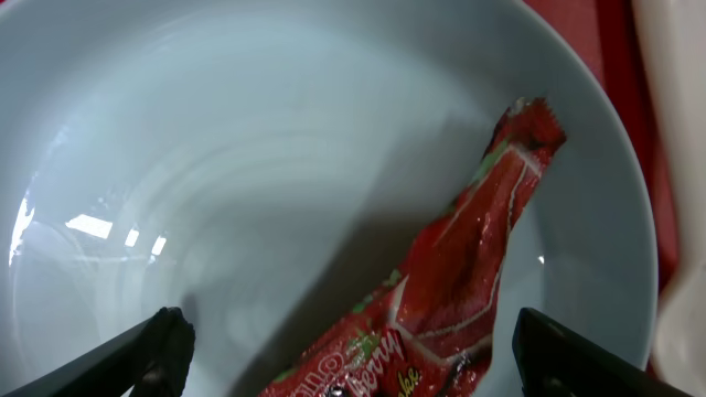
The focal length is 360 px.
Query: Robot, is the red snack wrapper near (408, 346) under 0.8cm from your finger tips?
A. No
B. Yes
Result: A
